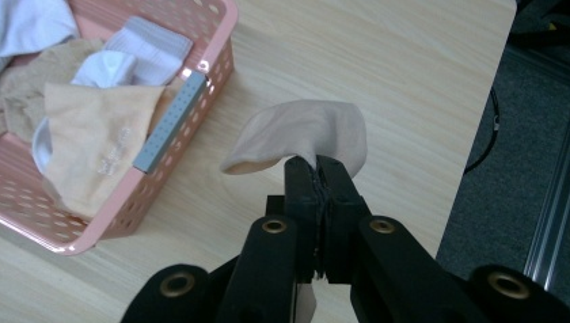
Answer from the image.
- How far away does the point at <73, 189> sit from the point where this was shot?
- 8.7 inches
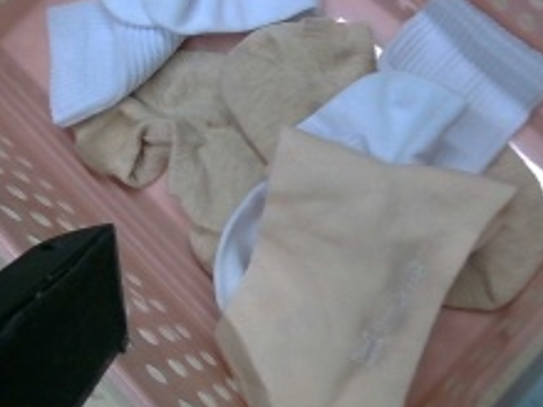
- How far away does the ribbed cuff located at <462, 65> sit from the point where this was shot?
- 9.2 inches
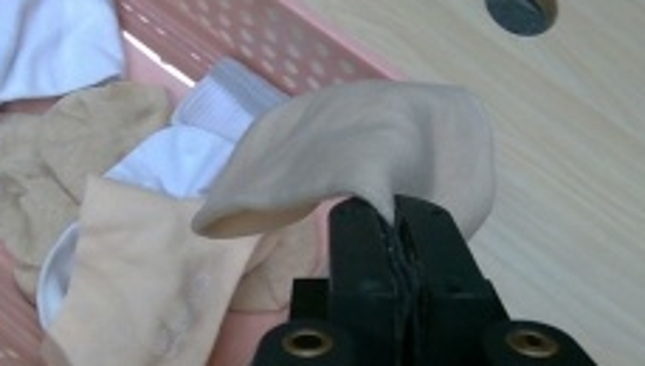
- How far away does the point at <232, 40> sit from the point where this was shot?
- 13.6 inches
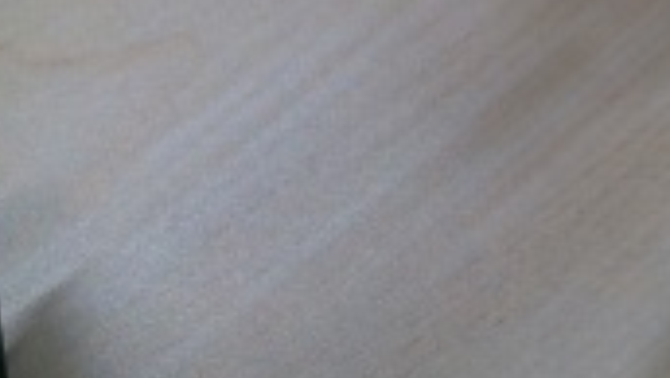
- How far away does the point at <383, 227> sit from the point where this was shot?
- 4.2 inches
